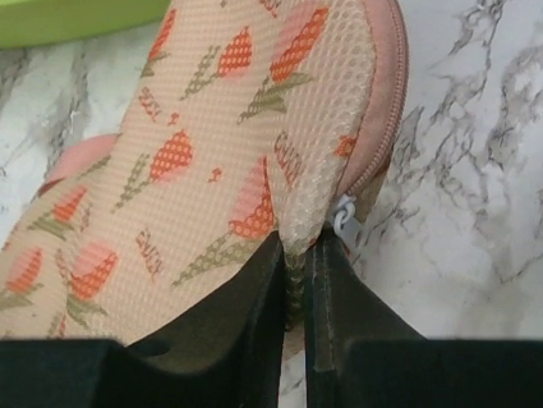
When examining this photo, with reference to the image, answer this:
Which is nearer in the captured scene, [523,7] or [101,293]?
[101,293]

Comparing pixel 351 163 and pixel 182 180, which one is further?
pixel 182 180

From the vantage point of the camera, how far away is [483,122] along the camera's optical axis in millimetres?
313

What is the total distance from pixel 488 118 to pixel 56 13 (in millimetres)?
256

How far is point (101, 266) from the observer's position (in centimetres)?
20.0

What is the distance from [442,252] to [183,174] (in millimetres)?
175

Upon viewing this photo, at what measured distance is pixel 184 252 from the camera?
174 mm

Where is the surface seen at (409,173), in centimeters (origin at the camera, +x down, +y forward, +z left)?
(-1.8, 31.4, -8.0)

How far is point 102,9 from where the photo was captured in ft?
1.07

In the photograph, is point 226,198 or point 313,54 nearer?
point 313,54

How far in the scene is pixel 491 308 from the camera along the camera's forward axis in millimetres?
289

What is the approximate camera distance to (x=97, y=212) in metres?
0.21

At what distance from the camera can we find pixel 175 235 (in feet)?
0.58

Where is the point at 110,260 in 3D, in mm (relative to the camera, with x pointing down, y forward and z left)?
(19, 198, 55)

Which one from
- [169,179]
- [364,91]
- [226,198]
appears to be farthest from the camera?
[169,179]

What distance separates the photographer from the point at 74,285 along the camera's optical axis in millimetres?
208

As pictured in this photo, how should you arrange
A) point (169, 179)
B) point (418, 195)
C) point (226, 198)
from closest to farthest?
point (226, 198), point (169, 179), point (418, 195)

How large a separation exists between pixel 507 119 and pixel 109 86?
0.25m

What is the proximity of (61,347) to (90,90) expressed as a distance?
0.35 m

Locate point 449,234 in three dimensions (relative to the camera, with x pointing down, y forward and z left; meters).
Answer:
(0.017, 0.302, -0.099)

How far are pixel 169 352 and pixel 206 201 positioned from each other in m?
0.10

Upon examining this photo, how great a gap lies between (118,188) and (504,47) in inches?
9.71

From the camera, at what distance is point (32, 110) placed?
369 mm
